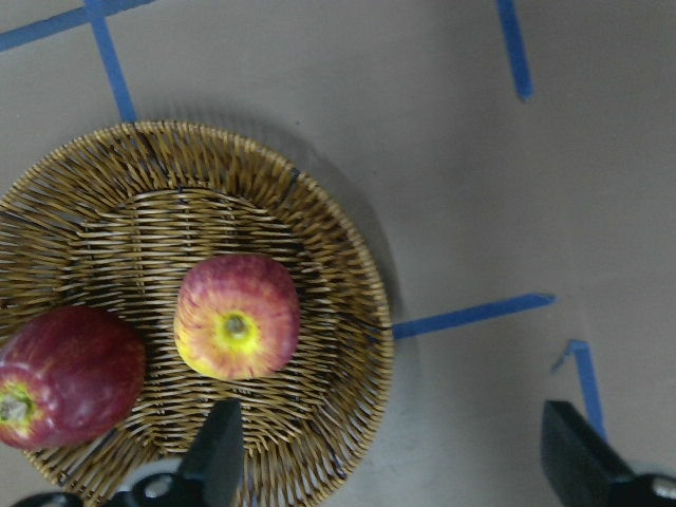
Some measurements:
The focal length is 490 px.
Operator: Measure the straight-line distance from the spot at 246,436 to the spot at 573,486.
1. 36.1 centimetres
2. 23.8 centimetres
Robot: 2. 23.8 centimetres
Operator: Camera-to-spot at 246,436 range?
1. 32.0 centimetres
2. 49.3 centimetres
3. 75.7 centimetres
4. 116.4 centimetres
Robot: 1. 32.0 centimetres
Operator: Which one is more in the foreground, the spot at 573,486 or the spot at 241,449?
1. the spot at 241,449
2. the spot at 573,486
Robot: 2. the spot at 573,486
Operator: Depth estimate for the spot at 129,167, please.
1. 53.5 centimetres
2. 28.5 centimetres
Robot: 2. 28.5 centimetres
